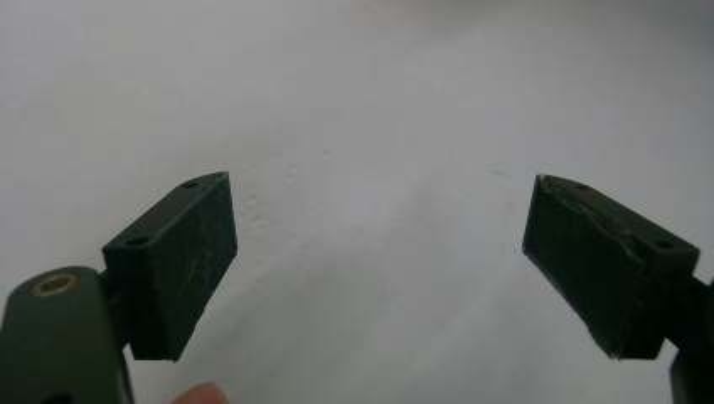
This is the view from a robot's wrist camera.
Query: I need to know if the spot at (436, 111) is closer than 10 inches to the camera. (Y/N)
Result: Y
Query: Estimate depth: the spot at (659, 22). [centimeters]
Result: About 23.6 centimeters from the camera.
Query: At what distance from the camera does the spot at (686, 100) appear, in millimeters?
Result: The depth is 202 millimeters.
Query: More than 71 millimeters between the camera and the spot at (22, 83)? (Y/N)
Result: Y
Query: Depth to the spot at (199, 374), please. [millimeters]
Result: Around 115 millimeters.
